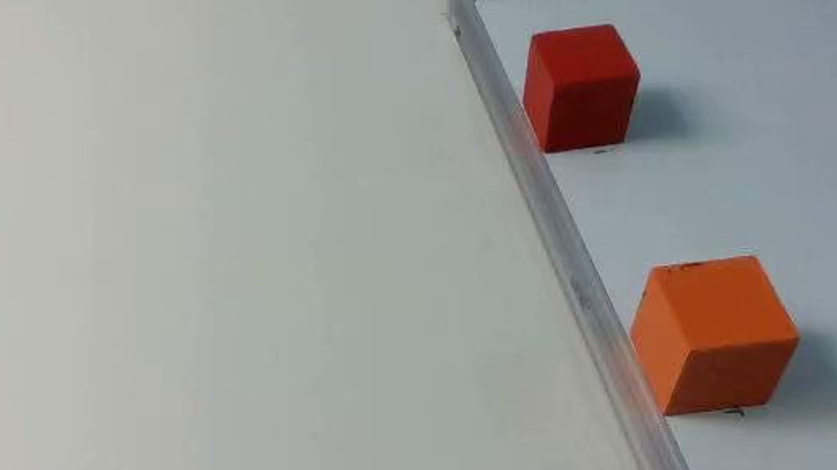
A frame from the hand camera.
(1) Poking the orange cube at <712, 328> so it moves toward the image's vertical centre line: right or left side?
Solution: right
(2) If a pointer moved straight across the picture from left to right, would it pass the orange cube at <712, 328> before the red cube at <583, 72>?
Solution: no
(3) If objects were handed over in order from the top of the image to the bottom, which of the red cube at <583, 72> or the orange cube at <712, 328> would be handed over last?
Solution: the orange cube
